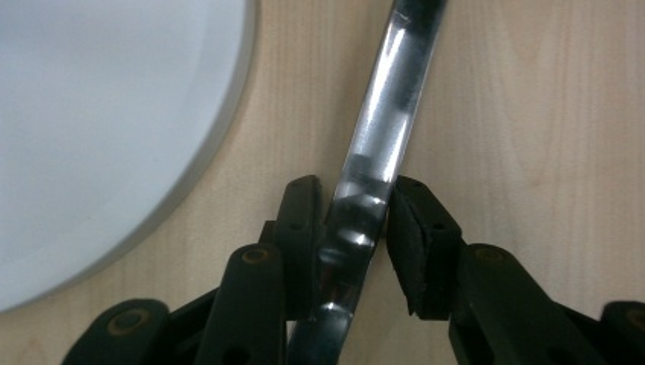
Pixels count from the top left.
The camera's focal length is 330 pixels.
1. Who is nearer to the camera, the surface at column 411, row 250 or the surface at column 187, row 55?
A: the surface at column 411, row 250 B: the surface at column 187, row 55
A: the surface at column 411, row 250
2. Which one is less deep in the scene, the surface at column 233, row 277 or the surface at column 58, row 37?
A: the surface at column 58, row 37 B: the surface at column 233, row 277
B: the surface at column 233, row 277
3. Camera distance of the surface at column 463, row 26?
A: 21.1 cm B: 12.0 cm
B: 12.0 cm
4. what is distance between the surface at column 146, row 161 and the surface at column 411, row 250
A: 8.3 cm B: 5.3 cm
A: 8.3 cm
